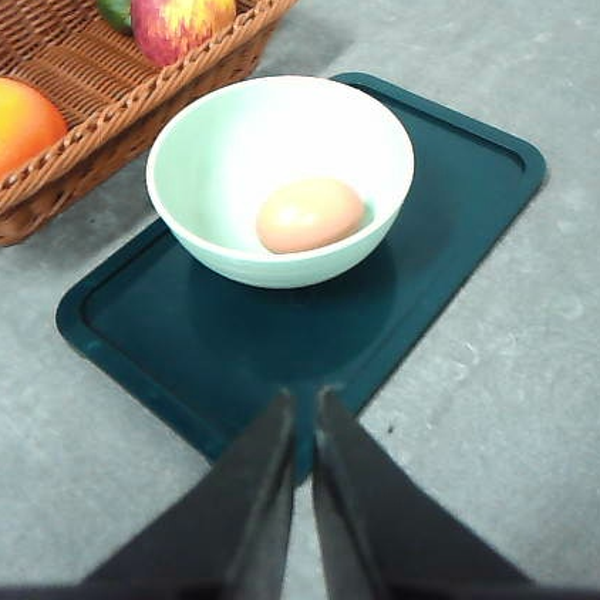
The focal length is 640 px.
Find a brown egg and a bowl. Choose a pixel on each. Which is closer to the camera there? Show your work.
Brown egg: at (313, 212), depth ≈ 32.1 cm
Bowl: at (259, 134), depth ≈ 37.3 cm
Compare the depths: 32.1 < 37.3
Closer to the camera: brown egg
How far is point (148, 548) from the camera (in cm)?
7.3
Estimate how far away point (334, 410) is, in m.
0.114
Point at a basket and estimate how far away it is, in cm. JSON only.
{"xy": [26, 23], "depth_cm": 45.9}
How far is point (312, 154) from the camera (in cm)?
37.5
